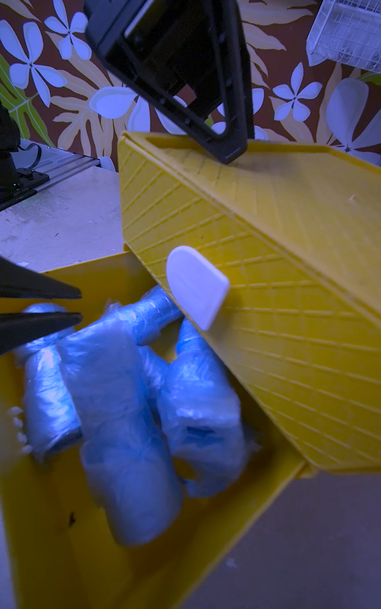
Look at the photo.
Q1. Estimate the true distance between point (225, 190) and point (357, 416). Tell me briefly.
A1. distance from point (225, 190) to point (357, 416) is roughly 10.5cm

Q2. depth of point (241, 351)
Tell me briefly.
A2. Measured from the camera, point (241, 351) is 10.1cm away.

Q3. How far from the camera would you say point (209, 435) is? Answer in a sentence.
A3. Relative to the camera, point (209, 435) sits at a depth of 10.6cm.

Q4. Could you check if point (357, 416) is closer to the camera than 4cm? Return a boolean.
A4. False

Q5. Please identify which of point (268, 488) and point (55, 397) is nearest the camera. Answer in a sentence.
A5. Measured from the camera, the closer of point (268, 488) and point (55, 397) is point (268, 488).

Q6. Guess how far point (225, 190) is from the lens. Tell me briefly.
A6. The z-distance from the camera to point (225, 190) is 10.4cm.

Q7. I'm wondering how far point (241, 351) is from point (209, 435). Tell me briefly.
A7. Measured in 3D, the distance from point (209, 435) to point (241, 351) is 4.6cm.

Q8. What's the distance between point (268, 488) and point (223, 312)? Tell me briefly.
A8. Taking depth into account, point (268, 488) and point (223, 312) are 8.4cm apart.

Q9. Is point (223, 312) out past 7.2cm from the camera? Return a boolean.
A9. True

